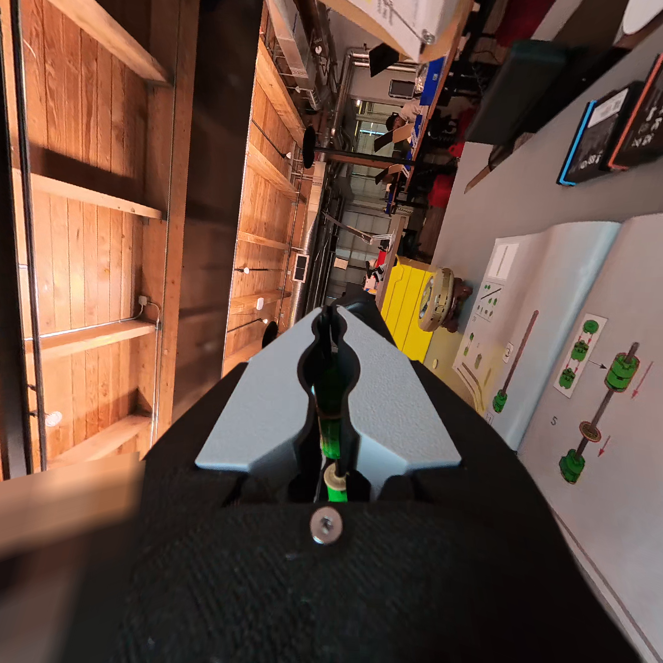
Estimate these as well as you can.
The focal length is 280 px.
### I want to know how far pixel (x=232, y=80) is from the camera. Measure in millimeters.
about 2644mm

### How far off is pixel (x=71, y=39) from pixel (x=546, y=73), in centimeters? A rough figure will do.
about 342cm

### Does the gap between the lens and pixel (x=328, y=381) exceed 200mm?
no

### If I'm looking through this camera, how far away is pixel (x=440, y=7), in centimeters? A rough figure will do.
about 19cm

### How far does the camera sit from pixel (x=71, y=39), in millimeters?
about 2091mm

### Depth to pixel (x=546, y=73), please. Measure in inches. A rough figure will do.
about 11in

